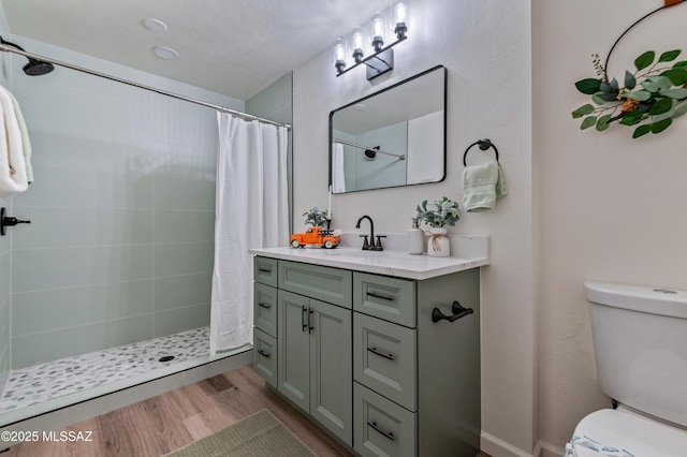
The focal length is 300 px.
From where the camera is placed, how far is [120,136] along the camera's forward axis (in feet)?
7.98

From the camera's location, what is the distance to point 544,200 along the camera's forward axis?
131cm

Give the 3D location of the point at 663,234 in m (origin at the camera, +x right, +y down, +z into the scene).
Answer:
(1.12, 0.02, 1.04)

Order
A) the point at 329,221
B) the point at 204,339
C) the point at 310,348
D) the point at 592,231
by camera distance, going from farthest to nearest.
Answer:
the point at 204,339 > the point at 329,221 > the point at 310,348 > the point at 592,231

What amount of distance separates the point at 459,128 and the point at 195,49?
6.55 ft

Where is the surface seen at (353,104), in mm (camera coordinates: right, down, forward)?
(69, -838, 2010)

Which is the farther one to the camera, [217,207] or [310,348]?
[217,207]

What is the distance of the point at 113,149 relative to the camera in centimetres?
240

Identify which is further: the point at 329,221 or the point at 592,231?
the point at 329,221

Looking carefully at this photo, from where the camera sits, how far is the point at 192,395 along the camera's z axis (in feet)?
6.07

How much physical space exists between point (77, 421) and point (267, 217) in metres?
1.64

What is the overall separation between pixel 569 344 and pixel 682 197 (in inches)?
26.2

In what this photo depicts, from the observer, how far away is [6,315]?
1.95m

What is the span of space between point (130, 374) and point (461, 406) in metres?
2.00

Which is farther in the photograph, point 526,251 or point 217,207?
point 217,207

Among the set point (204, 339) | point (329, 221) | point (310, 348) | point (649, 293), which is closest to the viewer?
point (649, 293)

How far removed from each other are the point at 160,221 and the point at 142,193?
0.89ft

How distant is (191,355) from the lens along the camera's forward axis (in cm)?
224

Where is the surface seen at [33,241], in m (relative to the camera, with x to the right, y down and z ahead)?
(-2.18, 0.09, 2.10)

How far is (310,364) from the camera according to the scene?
1.48 meters

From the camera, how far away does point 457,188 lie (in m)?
1.50

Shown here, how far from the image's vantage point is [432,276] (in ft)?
3.47

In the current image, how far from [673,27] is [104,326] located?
3631mm
